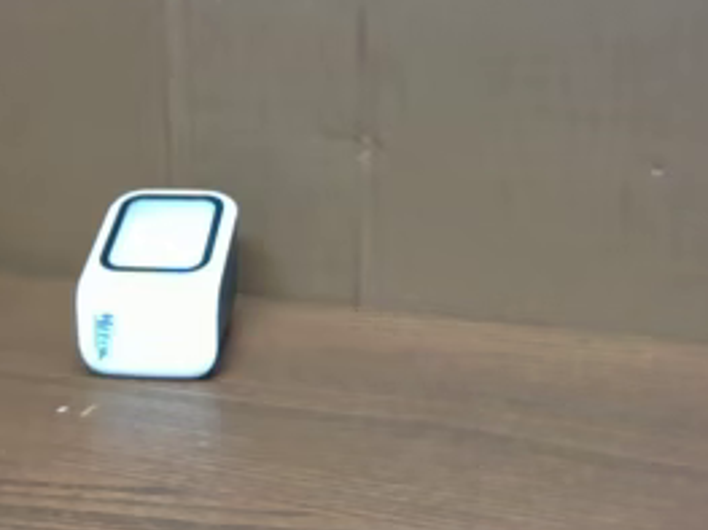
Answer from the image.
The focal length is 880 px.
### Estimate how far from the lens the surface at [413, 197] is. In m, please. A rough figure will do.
It's 0.62 m away.

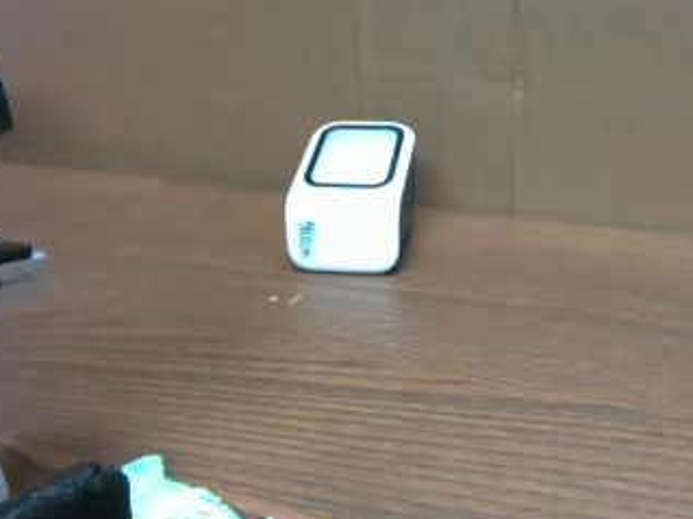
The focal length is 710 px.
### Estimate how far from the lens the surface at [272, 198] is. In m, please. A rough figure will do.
It's 0.73 m away.

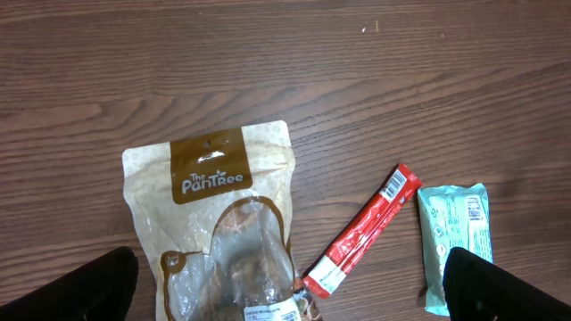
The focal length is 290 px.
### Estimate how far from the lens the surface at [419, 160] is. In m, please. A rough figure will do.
It's 0.32 m away.

